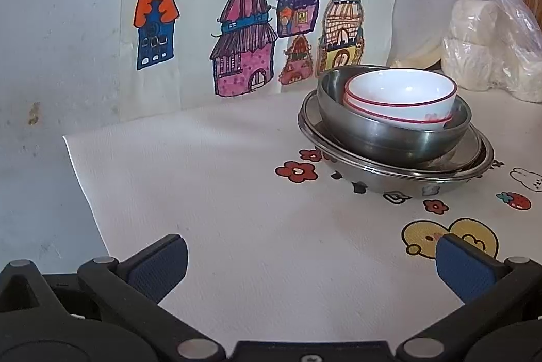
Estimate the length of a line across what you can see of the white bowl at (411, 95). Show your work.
Real span ≈ 8.6 cm
Edges: (344, 89), (455, 100)
Span in pixels = √((455 - 344)² + (100 - 89)²) = 112 px
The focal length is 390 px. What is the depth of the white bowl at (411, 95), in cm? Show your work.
Depth = focal length · real span / span in pixels = 390 · 8.6 / 112 = 29.9 cm
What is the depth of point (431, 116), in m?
0.267
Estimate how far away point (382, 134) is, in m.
0.262
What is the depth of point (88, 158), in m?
0.269
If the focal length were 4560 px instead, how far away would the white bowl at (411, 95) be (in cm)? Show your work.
Depth = focal length · real span / span in pixels = 4560 · 8.6 / 112 = 350.1 cm
